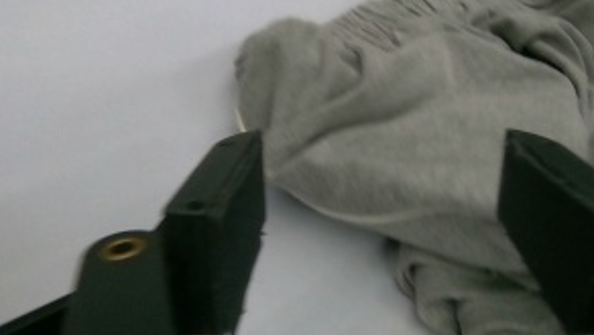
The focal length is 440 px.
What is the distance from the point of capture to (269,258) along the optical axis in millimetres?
201

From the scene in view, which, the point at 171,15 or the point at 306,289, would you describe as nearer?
the point at 306,289

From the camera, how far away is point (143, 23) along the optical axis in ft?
0.870

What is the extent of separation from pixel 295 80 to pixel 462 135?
8.5 centimetres

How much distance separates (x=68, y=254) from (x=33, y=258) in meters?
0.012

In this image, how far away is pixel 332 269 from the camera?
0.668 ft

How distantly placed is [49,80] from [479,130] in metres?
0.216

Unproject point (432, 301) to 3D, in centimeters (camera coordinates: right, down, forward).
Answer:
(6.0, 5.9, 19.4)

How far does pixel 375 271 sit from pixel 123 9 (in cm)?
21.1

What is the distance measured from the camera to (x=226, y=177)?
0.081 meters

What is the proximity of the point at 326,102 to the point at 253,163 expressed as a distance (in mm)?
131

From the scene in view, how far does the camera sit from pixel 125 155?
0.217 m

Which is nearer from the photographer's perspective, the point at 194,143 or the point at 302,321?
the point at 302,321

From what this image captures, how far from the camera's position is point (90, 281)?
0.213 feet

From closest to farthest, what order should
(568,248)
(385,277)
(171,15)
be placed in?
(568,248) < (385,277) < (171,15)

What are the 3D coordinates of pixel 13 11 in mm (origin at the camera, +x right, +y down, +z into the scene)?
(-156, -87, 253)

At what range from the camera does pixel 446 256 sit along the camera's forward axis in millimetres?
192

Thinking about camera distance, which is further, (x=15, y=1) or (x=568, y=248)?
(x=15, y=1)

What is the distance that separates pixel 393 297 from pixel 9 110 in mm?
200

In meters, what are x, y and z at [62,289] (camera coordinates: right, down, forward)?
(-0.090, 0.047, 0.182)

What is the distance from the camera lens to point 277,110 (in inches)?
8.42

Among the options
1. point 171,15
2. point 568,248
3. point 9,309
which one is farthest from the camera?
point 171,15

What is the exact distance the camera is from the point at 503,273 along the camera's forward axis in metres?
0.190
